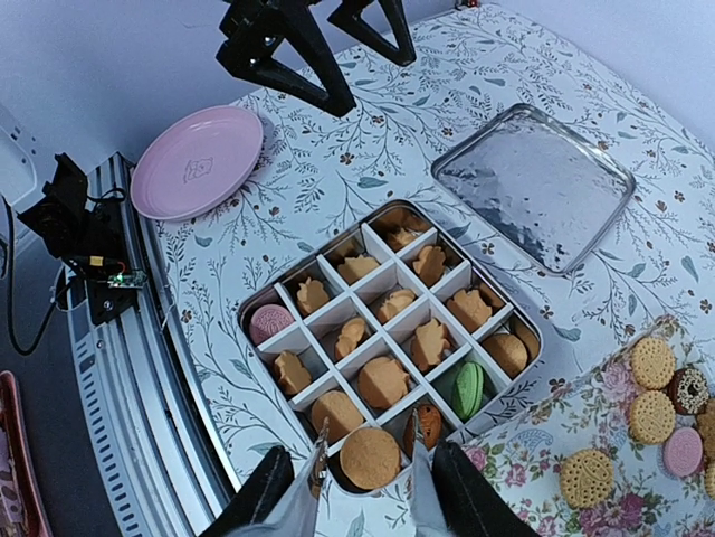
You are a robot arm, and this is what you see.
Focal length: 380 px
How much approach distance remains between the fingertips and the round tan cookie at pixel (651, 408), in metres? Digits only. 0.103
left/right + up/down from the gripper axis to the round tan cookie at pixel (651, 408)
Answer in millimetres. 247 right, 124 down
